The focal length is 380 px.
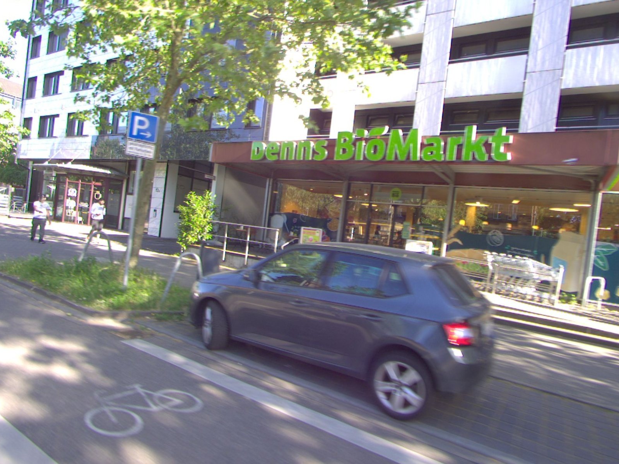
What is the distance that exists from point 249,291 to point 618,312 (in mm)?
10821

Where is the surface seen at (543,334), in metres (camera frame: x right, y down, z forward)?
(4.88, 2.05, 7.76)

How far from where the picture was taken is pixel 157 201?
22.7 meters

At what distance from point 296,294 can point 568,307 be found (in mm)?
9157

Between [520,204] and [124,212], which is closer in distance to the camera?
[520,204]

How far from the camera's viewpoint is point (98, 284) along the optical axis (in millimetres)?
6519

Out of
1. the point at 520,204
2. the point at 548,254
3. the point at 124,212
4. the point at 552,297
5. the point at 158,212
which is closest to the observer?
the point at 552,297

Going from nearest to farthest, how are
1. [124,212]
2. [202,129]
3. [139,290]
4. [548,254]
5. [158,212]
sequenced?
[202,129] < [139,290] < [548,254] < [158,212] < [124,212]

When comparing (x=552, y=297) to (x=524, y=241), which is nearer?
(x=552, y=297)

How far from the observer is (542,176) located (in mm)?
11395

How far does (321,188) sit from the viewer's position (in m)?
17.7

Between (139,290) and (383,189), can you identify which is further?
(383,189)

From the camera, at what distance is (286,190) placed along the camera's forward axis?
18.1 m

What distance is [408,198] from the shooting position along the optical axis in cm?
1401

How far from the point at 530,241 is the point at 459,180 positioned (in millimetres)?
2853

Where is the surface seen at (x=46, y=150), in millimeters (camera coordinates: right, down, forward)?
(-19003, -5672, 28300)

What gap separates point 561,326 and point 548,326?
252 millimetres

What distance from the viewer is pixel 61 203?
2638cm

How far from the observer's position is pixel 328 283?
3967 millimetres

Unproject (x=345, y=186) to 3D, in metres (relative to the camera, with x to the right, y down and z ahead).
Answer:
(1.39, -1.67, 14.76)

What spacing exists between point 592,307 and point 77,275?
1244 centimetres

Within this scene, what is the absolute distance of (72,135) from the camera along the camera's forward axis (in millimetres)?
27095

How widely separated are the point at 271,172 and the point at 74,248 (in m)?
7.30
